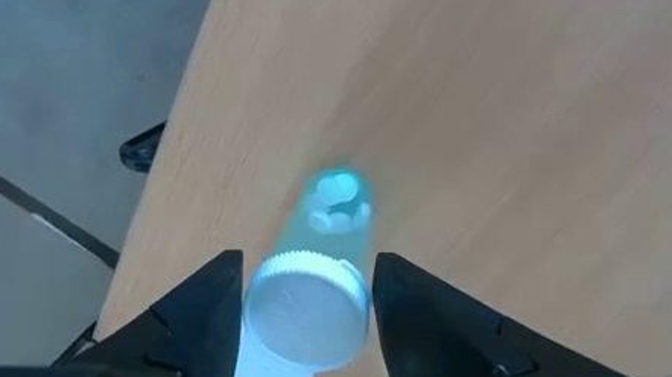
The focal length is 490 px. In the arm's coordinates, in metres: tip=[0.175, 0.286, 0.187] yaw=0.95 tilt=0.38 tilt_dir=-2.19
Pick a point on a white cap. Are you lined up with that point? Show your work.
White cap: pixel (307, 301)
Spot straight below the gripper: (311, 276)
Error right in the picture ≈ 0.003 m
Error up in the picture ≈ 0.002 m
Picture right, in the arm's axes = (cos(yaw), sin(yaw)) = (cos(0.95), sin(0.95)) = (0.582, 0.813)
Picture up, in the arm's axes = (-sin(yaw), cos(yaw)) = (-0.813, 0.582)
Move = error right × picture right + error up × picture up = 0.003 × (0.582, 0.813) + 0.002 × (-0.813, 0.582) = (0.000, 0.004) m
Target = tip + move = (0.175, 0.286) + (0.000, 0.004) = (0.175, 0.290) m
Length of the move = √(0.000² + 0.004²) = 0.004 m
Lined up (within 0.02 m)? 0.004 < 0.02, so yes
